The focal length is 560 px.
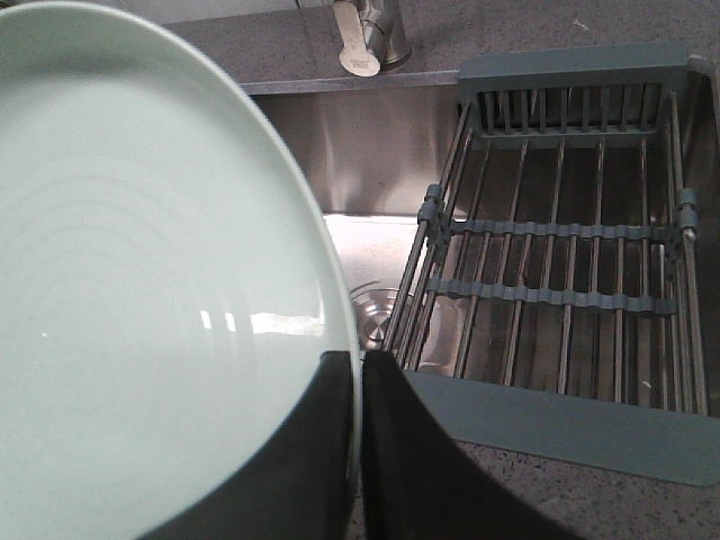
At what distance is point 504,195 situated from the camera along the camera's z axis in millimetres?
508

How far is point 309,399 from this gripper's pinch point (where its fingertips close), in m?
0.03

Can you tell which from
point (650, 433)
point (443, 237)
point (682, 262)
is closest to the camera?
point (650, 433)

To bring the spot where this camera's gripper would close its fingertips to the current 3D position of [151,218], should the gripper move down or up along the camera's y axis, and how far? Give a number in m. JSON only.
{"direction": "up", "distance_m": 0.040}

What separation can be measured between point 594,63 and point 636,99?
0.05m

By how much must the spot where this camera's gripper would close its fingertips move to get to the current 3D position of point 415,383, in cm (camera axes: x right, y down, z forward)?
(3.1, 4.3, 19.4)

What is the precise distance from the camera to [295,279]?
15.3 centimetres

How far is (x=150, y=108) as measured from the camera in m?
0.16

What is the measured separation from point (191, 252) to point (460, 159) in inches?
15.93

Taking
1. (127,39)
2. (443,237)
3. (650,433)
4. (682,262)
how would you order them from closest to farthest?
1. (127,39)
2. (650,433)
3. (682,262)
4. (443,237)

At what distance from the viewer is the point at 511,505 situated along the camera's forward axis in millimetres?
65

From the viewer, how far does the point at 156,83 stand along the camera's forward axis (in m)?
0.16

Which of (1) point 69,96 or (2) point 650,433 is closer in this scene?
(1) point 69,96

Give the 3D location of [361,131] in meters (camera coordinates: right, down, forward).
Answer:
(0.001, -0.140, 0.629)

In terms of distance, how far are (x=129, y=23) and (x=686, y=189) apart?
366 millimetres

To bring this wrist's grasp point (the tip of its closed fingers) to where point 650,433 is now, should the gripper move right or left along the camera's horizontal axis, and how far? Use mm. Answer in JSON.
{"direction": "right", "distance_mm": 135}

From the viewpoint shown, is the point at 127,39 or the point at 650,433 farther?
the point at 650,433

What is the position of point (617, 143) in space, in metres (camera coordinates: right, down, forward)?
(0.228, -0.099, 0.496)

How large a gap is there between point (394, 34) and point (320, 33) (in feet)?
0.56

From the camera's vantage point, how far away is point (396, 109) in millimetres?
592

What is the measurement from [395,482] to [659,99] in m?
0.49

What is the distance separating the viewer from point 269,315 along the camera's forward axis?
0.15 metres

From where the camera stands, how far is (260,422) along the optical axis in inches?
5.91

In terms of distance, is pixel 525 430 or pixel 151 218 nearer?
pixel 151 218

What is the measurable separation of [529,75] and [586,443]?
1.115 feet

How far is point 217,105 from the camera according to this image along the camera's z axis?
15.1 centimetres

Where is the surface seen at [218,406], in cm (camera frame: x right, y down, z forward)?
(-4.0, 4.3, 15.5)
